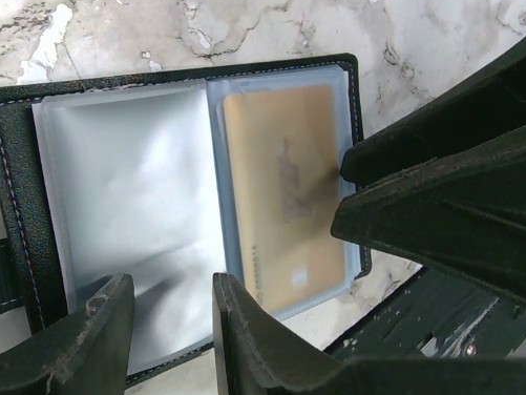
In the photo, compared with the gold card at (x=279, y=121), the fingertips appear lower.
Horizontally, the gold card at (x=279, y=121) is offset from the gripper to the right.
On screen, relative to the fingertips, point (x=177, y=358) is lower.
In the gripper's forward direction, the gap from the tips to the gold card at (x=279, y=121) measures 6.0 cm.
